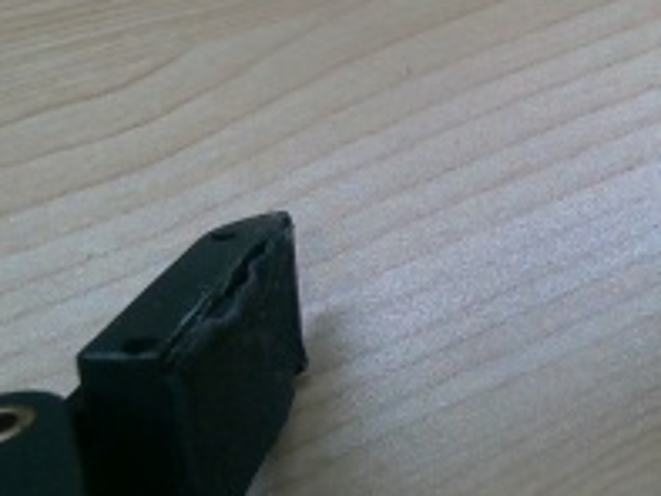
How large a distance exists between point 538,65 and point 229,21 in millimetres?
59

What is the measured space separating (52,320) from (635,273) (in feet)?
0.287

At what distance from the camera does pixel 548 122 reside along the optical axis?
119mm

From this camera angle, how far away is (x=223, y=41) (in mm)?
140

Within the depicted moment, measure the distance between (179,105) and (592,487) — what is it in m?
0.093

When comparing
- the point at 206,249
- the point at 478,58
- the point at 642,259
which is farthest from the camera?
the point at 478,58

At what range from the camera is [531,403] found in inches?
3.88

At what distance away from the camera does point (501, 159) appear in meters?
0.118

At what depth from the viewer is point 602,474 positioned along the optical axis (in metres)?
0.093

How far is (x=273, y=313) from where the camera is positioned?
0.280ft

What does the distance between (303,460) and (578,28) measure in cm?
8.8

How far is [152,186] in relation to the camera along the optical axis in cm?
12.7

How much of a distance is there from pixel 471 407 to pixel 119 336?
0.052 meters

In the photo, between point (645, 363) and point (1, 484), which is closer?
point (1, 484)

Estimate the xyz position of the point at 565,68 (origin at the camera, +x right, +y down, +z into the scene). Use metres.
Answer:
(0.042, -0.032, 0.124)

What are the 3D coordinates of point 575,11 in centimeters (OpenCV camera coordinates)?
(4.6, -4.5, 12.9)

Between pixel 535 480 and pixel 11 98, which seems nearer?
pixel 535 480

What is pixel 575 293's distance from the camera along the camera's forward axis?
104 mm

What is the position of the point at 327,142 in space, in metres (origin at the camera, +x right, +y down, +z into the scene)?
(0.000, -0.018, 0.125)

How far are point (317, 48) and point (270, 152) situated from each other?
2.4cm

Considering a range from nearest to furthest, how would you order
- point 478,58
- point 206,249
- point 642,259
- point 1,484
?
point 1,484 → point 206,249 → point 642,259 → point 478,58

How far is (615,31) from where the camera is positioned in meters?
0.126

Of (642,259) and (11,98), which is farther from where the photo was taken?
(11,98)
